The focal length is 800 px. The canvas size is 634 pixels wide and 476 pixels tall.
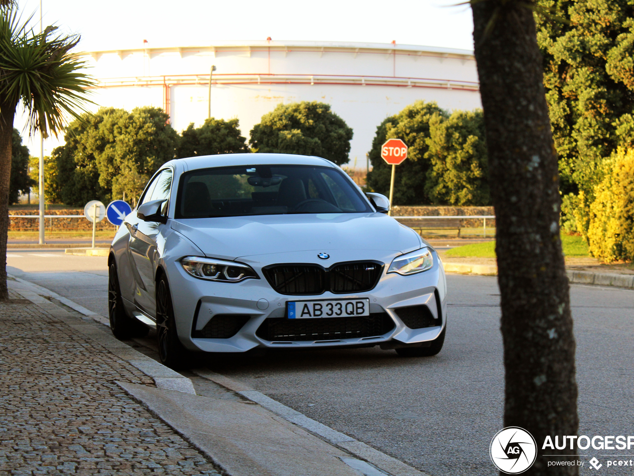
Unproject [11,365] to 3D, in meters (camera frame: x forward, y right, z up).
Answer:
(5.47, -2.08, -0.87)

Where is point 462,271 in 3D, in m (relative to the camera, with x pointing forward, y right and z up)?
(15.98, 2.91, -0.67)

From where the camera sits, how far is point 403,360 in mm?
6273

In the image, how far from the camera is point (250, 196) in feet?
22.6

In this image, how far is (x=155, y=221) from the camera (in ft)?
22.3

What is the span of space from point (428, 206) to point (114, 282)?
1465 inches

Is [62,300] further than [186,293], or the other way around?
[62,300]

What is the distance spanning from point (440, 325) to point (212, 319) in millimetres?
1741

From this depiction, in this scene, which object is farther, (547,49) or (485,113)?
(547,49)

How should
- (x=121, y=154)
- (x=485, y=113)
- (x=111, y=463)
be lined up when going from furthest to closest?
1. (x=121, y=154)
2. (x=111, y=463)
3. (x=485, y=113)

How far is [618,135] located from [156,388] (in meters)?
15.8

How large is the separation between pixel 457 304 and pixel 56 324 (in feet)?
15.9

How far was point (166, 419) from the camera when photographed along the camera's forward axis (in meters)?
3.86

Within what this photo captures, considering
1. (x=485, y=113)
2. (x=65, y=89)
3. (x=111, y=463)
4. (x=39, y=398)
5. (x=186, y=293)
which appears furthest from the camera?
(x=65, y=89)

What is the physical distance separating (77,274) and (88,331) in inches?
345

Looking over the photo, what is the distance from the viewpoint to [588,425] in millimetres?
4221

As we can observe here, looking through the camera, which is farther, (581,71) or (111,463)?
(581,71)

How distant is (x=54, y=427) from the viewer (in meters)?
3.74

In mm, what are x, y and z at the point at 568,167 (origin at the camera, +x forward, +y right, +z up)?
(18804, 5903, 1646)

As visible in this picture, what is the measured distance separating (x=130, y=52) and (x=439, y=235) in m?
42.9

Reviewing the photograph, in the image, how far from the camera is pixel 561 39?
1770 cm

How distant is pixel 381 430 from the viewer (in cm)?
423

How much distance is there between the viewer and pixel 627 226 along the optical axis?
563 inches
